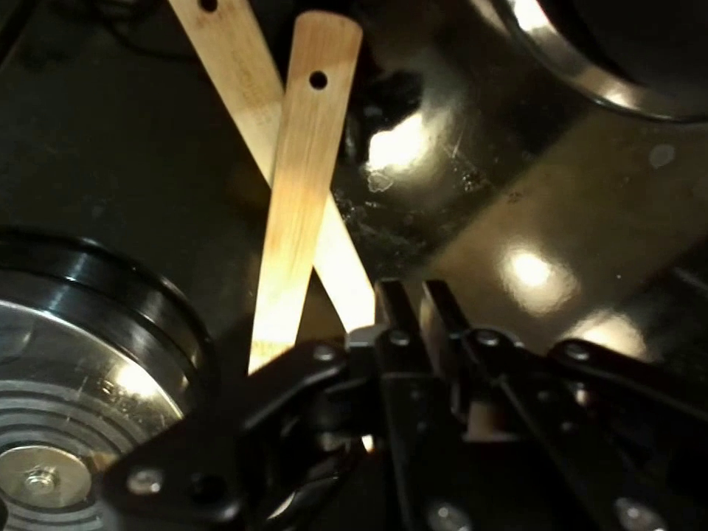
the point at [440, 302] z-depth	6.2 inches.
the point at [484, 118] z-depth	9.4 inches.
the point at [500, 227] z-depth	10.5 inches.
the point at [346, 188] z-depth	9.7 inches.
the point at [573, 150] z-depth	9.9 inches.
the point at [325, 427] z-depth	4.8 inches.
